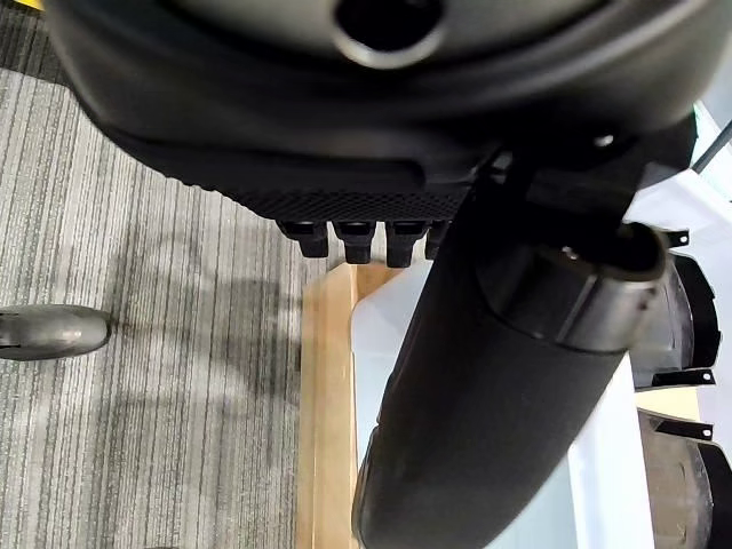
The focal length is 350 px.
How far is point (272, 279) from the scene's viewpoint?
58.0 cm

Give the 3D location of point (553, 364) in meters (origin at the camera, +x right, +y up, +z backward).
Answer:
(0.031, -0.014, -0.064)

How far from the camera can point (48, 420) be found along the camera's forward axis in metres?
0.417

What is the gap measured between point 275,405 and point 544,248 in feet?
1.854

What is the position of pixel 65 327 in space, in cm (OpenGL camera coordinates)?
(-38.0, -4.9, -41.6)

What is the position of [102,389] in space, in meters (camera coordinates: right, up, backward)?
(-0.361, -0.132, -0.447)

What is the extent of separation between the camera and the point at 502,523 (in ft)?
0.296

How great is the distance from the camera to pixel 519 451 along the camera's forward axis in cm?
7.6

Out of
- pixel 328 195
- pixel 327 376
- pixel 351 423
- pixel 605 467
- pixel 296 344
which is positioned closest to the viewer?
pixel 328 195

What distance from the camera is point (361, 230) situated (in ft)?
0.449

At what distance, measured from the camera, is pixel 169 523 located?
45.9cm

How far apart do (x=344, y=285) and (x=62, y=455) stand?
1.313 ft

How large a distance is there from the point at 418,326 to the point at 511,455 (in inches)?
1.36

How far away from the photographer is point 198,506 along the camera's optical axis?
47.7 centimetres

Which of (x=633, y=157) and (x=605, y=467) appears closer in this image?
(x=633, y=157)

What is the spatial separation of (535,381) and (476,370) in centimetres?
1.1

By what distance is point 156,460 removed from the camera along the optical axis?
1.517 ft

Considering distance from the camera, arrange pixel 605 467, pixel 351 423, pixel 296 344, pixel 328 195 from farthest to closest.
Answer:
pixel 296 344 > pixel 351 423 > pixel 605 467 > pixel 328 195

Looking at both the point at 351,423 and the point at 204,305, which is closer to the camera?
the point at 351,423

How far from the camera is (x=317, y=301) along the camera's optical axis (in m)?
0.557

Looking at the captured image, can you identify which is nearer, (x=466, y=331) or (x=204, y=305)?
(x=466, y=331)

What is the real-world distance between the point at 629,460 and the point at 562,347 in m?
0.156
